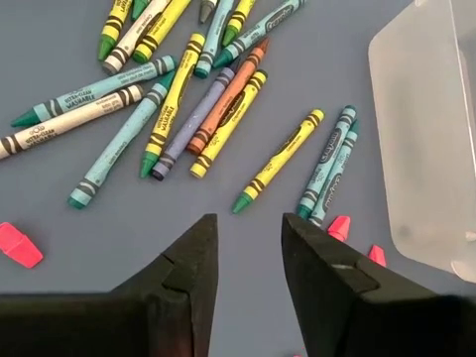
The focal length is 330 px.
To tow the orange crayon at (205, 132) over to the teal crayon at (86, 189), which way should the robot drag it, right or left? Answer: left
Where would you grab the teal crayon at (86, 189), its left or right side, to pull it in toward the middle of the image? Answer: right
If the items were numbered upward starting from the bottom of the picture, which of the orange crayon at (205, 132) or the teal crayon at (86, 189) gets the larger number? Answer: the orange crayon
